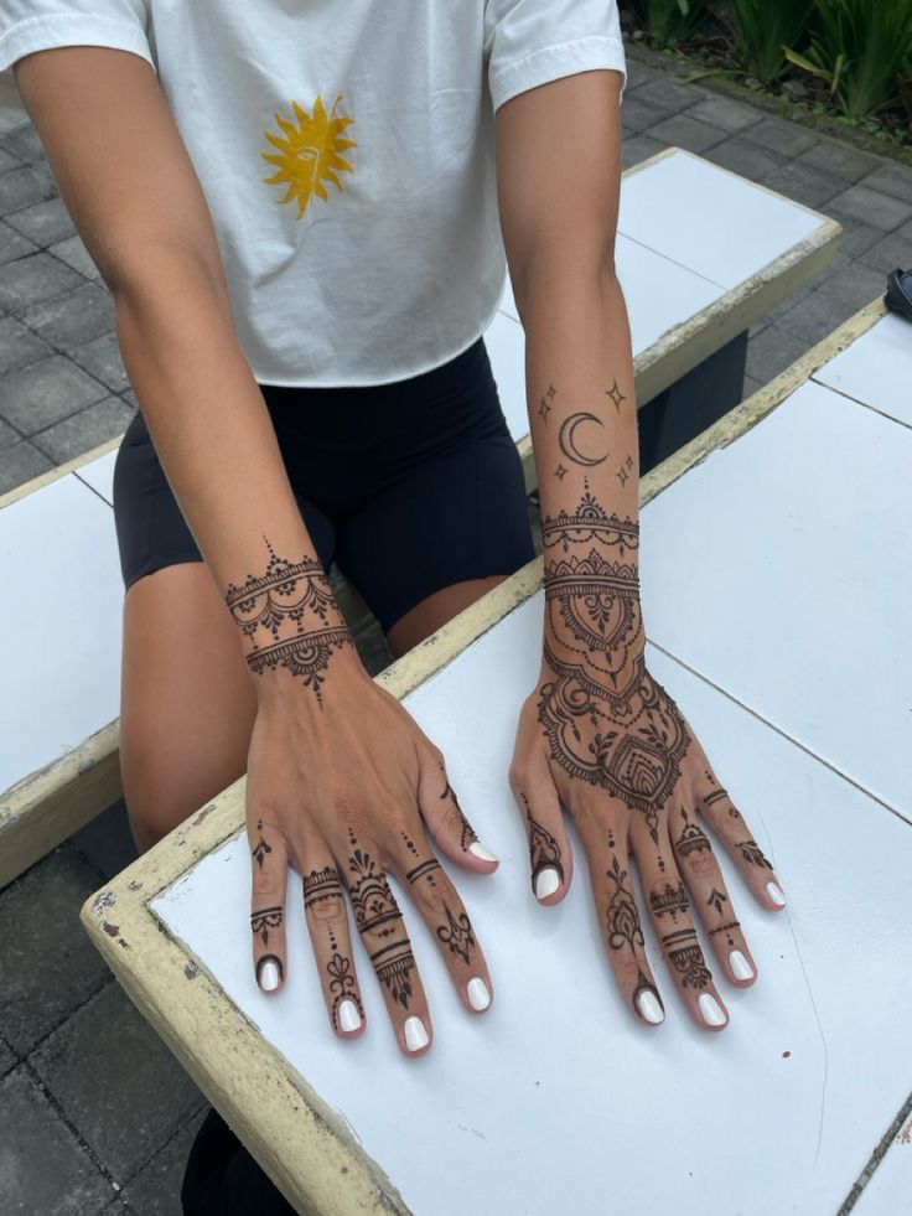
The black bike shorts at column 367, row 486, length end to end in feet? Leave out the unit.
1.2
distance camera the black bike shorts at column 367, row 486
I need it in feet. Leave out the unit.
4.1
